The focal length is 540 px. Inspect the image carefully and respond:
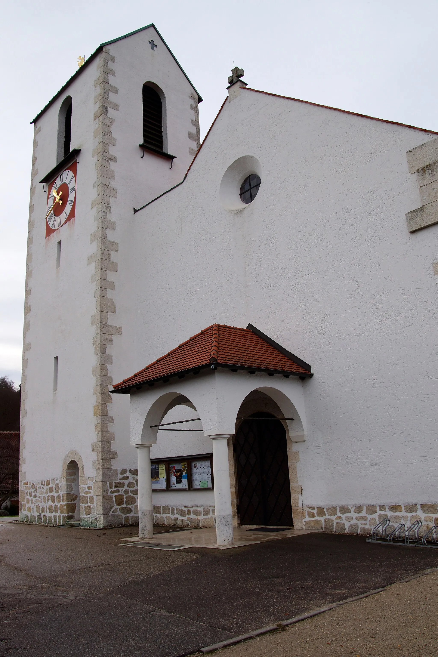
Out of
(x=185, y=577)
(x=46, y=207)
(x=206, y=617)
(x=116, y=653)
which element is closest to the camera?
(x=116, y=653)

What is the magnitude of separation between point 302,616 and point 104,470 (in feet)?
26.9

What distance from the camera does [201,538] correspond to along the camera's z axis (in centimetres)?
883

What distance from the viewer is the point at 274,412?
9.66 m

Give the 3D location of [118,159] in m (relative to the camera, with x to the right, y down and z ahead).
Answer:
(-2.63, -4.45, 14.17)

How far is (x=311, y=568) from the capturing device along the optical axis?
5.85 metres

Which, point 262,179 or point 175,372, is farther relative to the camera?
point 262,179

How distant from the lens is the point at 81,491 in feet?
40.1

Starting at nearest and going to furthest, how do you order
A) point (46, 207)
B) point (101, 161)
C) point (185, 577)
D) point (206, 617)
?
point (206, 617)
point (185, 577)
point (101, 161)
point (46, 207)

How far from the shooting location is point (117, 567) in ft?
22.2

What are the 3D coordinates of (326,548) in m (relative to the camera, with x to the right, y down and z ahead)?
(1.39, 2.84, 6.97)

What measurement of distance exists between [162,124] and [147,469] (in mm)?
10767

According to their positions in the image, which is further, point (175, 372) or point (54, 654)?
point (175, 372)

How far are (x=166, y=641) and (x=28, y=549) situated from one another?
5824 millimetres

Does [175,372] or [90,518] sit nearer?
[175,372]

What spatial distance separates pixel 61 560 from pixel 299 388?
4486mm

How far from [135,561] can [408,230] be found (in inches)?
237

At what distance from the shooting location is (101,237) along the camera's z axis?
13.2m

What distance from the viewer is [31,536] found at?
421 inches

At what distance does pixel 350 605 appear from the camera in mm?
4363

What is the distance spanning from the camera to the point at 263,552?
696 centimetres

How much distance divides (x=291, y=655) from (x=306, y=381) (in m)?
5.97

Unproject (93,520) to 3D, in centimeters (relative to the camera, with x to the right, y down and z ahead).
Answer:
(-272, 415, 1165)
